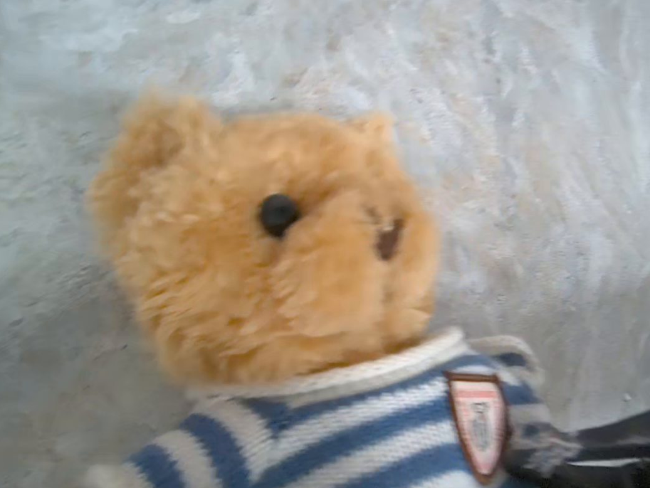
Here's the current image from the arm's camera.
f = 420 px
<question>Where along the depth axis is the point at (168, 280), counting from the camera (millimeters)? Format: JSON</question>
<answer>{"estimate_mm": 137}</answer>
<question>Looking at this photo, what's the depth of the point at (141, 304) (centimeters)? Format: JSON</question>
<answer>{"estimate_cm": 14.0}</answer>
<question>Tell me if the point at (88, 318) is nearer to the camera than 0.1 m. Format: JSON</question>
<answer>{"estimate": false}</answer>
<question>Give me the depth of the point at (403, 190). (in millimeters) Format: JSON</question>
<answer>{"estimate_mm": 153}</answer>
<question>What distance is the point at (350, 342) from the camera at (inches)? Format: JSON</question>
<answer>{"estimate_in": 5.3}</answer>
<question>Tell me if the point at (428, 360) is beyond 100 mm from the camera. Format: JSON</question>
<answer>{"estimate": true}</answer>
